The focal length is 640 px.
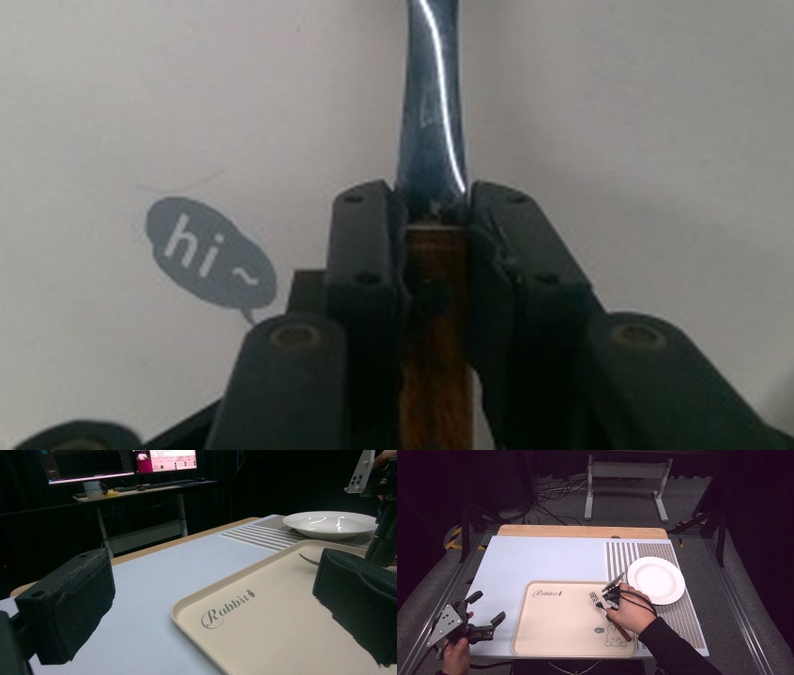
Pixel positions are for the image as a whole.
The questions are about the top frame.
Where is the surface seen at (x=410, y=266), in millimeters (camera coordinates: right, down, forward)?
(2, 6, 91)

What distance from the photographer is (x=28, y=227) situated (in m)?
0.141

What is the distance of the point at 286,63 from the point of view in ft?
0.424

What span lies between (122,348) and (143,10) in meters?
0.075

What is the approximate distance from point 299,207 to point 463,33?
0.159 ft

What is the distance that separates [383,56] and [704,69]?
0.061 metres

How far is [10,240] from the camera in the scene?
142 millimetres

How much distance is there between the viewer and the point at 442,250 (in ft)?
0.300

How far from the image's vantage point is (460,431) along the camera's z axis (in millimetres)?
90

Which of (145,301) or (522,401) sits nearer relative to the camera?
(522,401)

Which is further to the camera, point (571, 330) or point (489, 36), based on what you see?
point (489, 36)

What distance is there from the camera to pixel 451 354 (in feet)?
0.296

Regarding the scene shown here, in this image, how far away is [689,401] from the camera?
0.061 meters

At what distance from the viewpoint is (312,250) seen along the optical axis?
0.442 ft

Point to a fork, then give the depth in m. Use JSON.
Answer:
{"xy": [430, 33], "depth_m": 0.090}

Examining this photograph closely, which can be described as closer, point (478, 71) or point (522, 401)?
point (522, 401)

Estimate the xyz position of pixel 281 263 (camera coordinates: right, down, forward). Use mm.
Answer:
(-25, 8, 136)

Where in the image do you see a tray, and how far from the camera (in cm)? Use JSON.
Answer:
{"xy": [18, 51], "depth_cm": 13.5}

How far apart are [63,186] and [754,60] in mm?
144
